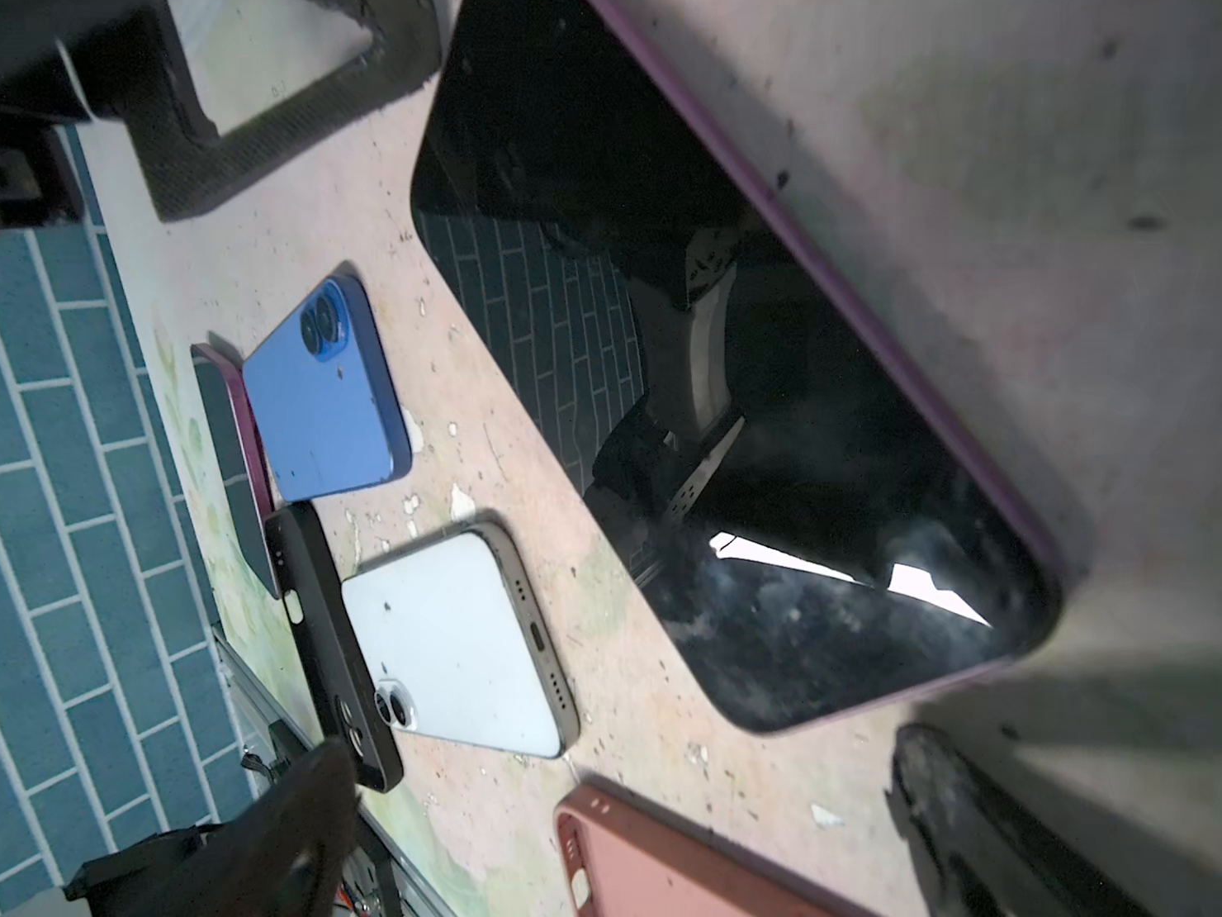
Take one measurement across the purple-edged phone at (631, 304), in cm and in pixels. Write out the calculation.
Real size ≈ 14.9 cm
Edges: (444, 68), (933, 683)
Size in the image = √((933 - 444)² + (683 - 68)²) = 786 px
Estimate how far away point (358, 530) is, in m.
0.255
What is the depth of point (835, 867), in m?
0.116
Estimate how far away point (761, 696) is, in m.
0.110
